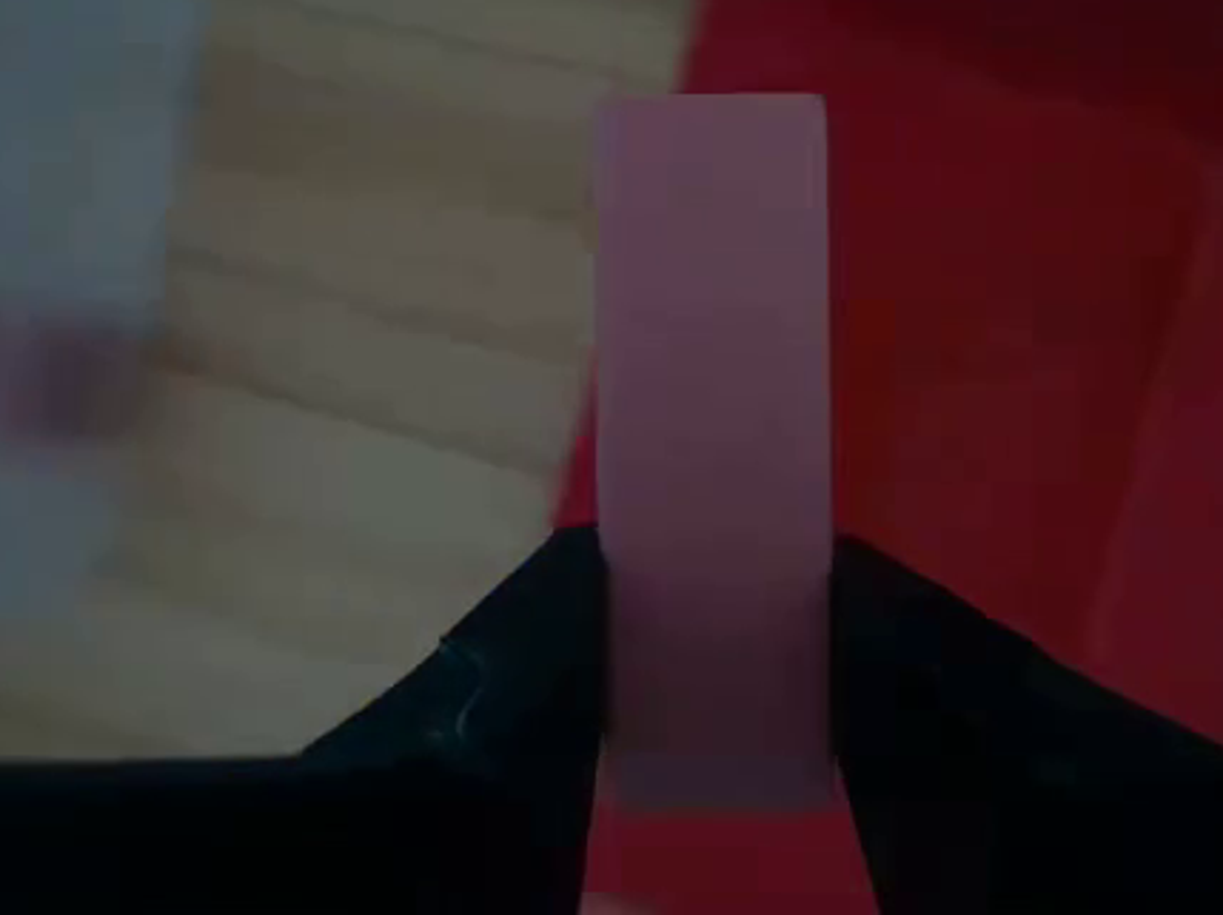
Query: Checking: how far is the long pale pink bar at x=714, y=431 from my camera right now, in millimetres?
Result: 97 millimetres
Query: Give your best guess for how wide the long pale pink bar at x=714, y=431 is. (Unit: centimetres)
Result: 2.5 centimetres
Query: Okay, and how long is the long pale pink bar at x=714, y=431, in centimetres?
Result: 7.7 centimetres
